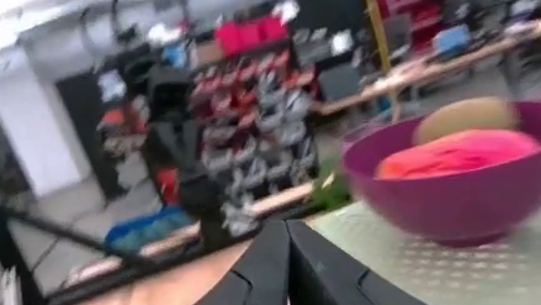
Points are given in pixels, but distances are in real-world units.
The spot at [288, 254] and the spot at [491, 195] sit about nineteen centimetres from each other.
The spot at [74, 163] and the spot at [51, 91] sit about eighty-one centimetres from each other.
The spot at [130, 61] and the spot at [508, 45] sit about two hundred seventy-four centimetres from each other.
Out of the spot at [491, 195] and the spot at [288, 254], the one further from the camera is the spot at [491, 195].
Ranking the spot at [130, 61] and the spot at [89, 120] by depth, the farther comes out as the spot at [89, 120].
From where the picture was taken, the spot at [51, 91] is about four hundred twenty-two centimetres away.
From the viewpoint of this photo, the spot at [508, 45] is two hundred sixty-two centimetres away.
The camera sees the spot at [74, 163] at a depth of four hundred thirty-three centimetres.
